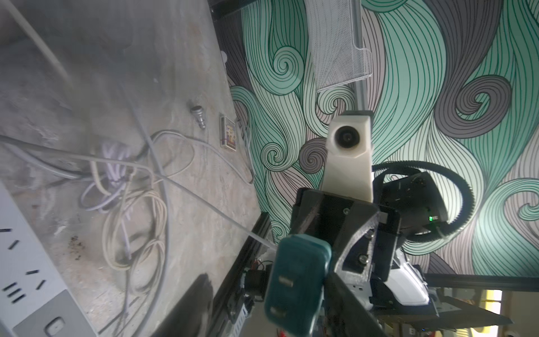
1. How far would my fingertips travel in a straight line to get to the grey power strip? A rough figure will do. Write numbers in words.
Two hundred thirty-four millimetres.
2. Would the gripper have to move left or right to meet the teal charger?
Right.
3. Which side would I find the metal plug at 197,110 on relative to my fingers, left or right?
Left.
